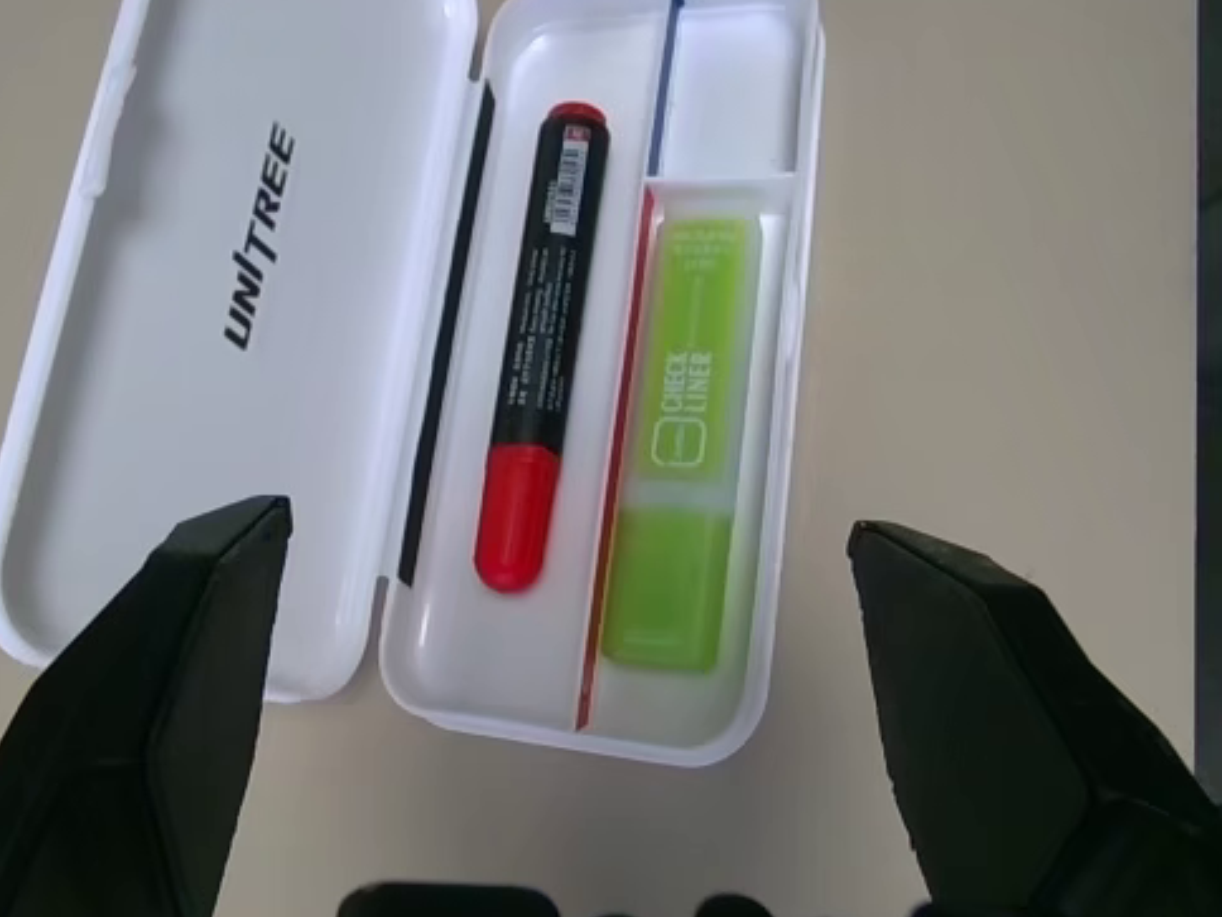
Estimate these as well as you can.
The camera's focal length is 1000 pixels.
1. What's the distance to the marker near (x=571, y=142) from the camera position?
Maybe 24.7 cm.
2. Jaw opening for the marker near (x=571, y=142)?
Just about 1.7 cm.
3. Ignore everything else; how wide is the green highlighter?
It measures about 2.4 cm.
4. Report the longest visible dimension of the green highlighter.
close to 10.6 cm
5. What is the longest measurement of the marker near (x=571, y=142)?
I make the marker near (x=571, y=142) about 12.3 cm.
